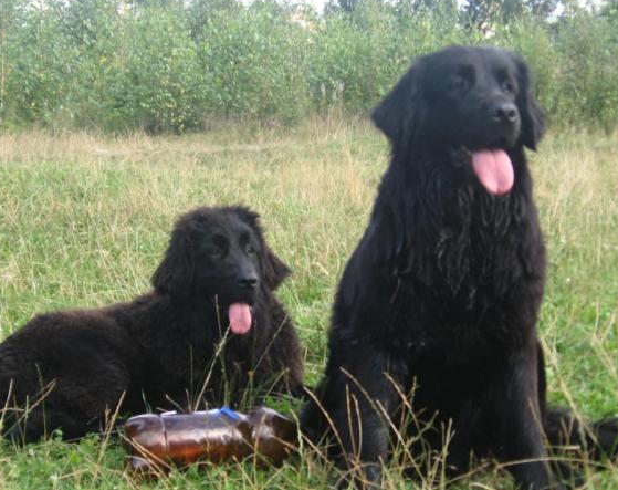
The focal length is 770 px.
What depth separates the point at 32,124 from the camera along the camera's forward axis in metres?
24.3

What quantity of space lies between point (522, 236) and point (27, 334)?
2847mm

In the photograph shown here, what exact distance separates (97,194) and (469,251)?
7.49 meters

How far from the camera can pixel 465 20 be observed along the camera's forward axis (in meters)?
29.4

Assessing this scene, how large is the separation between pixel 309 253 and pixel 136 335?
225cm

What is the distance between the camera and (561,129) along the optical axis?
60.2 feet

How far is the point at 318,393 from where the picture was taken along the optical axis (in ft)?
11.7

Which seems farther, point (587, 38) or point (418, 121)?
point (587, 38)

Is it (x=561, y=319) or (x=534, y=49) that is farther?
(x=534, y=49)

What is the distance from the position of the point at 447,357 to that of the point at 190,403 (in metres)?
1.86

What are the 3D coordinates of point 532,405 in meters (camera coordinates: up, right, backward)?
(-0.59, 0.83, -2.85)

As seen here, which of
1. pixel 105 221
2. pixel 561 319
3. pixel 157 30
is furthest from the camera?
pixel 157 30

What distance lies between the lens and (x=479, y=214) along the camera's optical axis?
3.01 m

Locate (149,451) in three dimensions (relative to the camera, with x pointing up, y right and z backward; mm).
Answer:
(-869, -669, -3228)

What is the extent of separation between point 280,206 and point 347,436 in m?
5.40

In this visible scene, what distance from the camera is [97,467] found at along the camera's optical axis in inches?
123

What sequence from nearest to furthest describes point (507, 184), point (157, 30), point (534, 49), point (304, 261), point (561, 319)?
point (507, 184) → point (561, 319) → point (304, 261) → point (534, 49) → point (157, 30)

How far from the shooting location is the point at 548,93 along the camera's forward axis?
19.8 metres

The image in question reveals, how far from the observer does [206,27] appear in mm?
26493

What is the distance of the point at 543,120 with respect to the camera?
3.30 meters

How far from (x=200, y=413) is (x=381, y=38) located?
21.8m

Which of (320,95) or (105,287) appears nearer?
(105,287)

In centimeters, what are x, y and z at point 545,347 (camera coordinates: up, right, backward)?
(-48, 111, -359)
